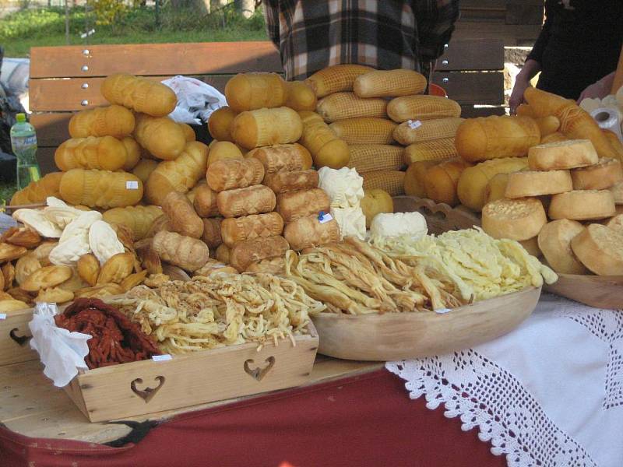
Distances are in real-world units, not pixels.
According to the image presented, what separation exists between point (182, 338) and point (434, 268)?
655mm

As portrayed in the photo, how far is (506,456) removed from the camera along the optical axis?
1.52 m

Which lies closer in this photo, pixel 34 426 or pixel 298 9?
pixel 34 426

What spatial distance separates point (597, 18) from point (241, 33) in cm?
882

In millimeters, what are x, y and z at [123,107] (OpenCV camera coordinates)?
(-581, -391, 2055)

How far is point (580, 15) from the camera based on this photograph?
380 centimetres

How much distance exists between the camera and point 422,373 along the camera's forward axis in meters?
1.49

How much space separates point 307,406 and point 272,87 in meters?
1.11

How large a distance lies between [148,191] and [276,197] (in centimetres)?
48

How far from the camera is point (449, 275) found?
1589 millimetres

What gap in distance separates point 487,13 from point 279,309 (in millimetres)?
5866

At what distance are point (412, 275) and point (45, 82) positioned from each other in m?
3.92

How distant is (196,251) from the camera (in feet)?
5.73

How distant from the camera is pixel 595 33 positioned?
149 inches

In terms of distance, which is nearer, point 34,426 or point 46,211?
point 34,426

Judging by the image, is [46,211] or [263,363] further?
[46,211]

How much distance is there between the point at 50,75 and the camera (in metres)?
4.70

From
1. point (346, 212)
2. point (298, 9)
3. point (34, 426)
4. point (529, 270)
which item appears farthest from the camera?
point (298, 9)

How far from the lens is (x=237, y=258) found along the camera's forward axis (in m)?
1.74

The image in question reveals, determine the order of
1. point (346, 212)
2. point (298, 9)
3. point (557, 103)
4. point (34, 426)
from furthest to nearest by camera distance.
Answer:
point (298, 9) → point (557, 103) → point (346, 212) → point (34, 426)

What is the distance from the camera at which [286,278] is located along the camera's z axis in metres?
1.62

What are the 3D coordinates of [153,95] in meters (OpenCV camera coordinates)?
(-0.48, -0.42, 2.01)

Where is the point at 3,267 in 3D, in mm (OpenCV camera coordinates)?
(-780, 86, 1684)
